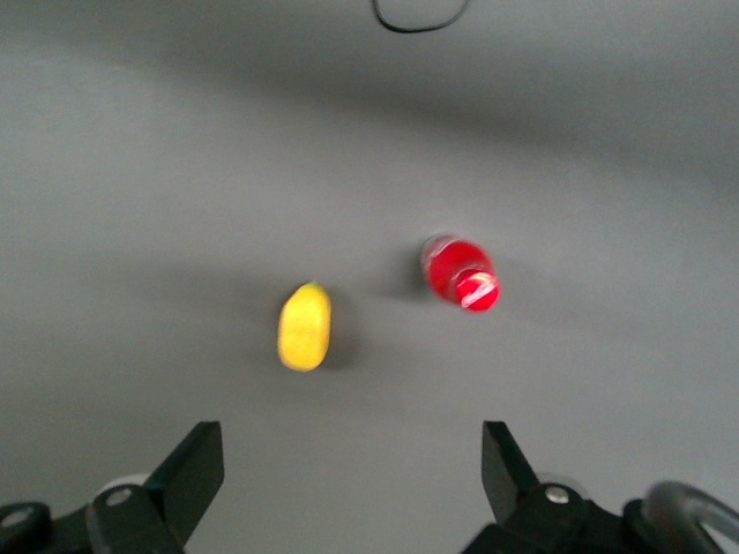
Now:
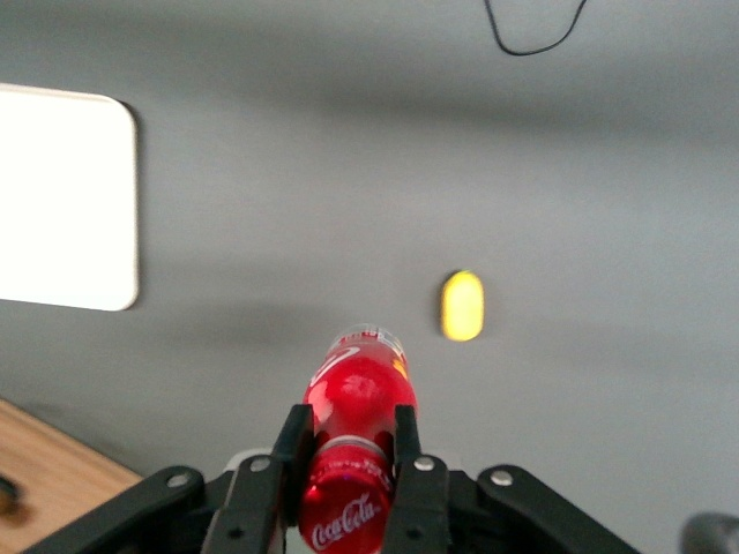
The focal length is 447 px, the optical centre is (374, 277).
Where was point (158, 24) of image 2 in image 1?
out of view
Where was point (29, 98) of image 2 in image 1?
out of view
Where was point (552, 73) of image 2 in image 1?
[438, 58]
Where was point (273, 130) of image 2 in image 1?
[99, 88]
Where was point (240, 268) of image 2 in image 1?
[48, 249]
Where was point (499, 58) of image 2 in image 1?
[379, 32]
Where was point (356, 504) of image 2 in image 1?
out of view
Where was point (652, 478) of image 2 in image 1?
out of view
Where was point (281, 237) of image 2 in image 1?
[99, 217]
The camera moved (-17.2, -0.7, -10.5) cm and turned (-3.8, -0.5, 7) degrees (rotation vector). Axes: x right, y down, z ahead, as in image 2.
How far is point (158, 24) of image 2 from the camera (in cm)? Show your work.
Same point in image 1: out of view, so can't triangulate
Depth ≈ 51.2 cm
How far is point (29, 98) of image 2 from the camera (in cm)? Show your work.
Same point in image 1: out of view, so can't triangulate
Depth ≈ 53.0 cm
